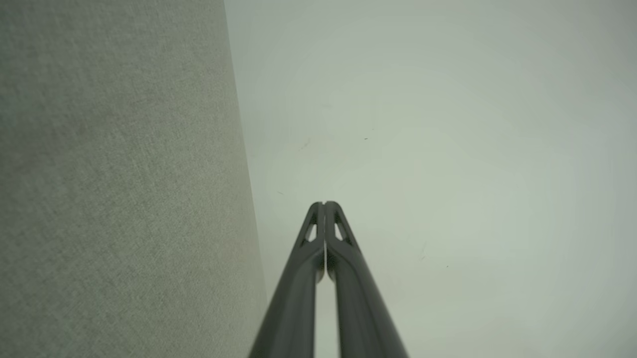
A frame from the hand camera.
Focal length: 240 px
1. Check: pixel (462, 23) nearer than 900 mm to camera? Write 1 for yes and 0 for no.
1
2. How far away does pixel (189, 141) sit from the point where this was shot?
21.3 cm or so.
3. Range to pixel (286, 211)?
Around 75.0 cm.
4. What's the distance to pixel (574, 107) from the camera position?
Approximately 55.7 cm.
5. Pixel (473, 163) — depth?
That's 63.8 cm.
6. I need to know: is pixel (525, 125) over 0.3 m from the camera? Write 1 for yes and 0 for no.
1
